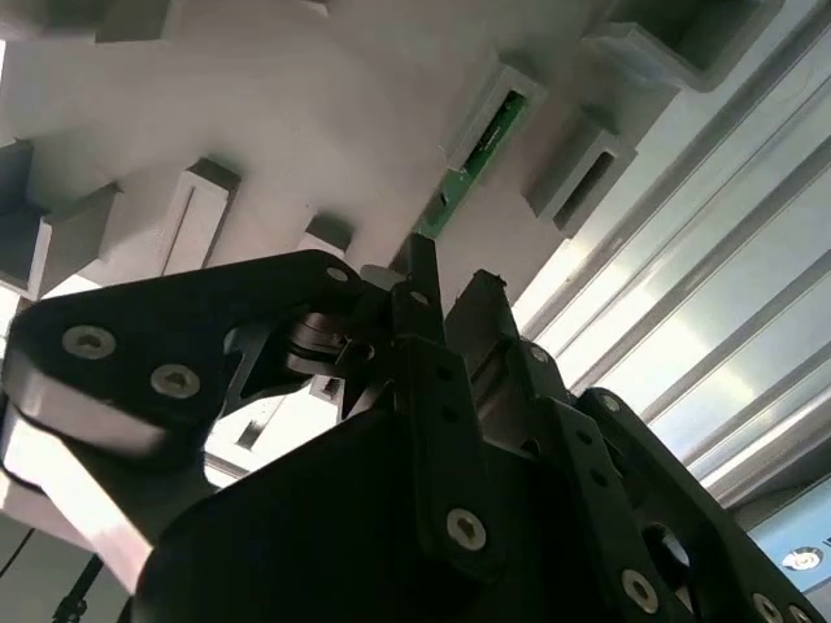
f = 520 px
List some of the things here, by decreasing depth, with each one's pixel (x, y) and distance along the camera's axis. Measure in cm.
gray slotted block: [329, 232]; 20.0 cm
gray slotted block: [203, 196]; 18.7 cm
gray slotted block: [592, 158]; 16.5 cm
gray slotted block: [503, 78]; 15.5 cm

